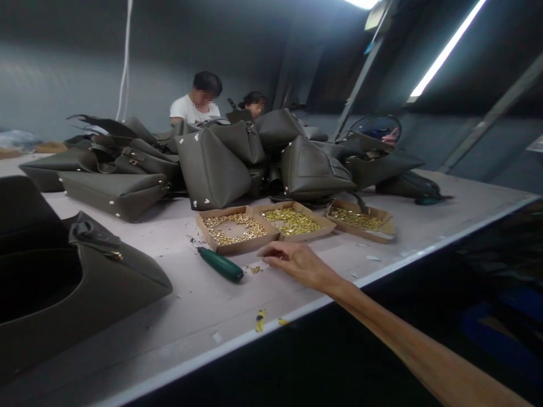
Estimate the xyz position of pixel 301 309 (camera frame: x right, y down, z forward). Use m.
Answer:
(0.042, 0.210, 0.285)

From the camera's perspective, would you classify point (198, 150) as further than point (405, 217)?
No

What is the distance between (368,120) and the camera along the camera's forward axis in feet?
5.726

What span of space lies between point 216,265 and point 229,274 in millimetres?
31

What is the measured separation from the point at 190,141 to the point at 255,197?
305 millimetres

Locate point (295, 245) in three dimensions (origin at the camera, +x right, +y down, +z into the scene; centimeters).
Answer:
(3.5, 8.8, 29.9)

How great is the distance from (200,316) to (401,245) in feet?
1.628

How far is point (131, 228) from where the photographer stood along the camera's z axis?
35.6 centimetres

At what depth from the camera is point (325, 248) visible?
0.445 m

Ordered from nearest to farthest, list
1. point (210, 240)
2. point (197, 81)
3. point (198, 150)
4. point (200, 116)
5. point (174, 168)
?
point (210, 240) → point (198, 150) → point (174, 168) → point (197, 81) → point (200, 116)

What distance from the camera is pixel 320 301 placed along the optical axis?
0.304m

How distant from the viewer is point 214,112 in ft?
4.863

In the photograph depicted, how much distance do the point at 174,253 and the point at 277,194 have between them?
0.426 metres

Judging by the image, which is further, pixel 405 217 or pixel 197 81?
pixel 197 81

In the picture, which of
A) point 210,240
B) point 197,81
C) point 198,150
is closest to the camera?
point 210,240

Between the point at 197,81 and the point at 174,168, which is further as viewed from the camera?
the point at 197,81

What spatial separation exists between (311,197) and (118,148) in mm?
619

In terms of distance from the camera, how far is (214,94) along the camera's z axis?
1308 mm

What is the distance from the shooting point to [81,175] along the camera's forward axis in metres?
0.364

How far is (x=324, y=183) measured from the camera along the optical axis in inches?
21.41

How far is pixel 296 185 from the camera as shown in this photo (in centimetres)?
54.7

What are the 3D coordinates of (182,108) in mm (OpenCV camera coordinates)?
(-695, -1001, 1296)

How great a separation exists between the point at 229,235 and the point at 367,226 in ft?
1.278
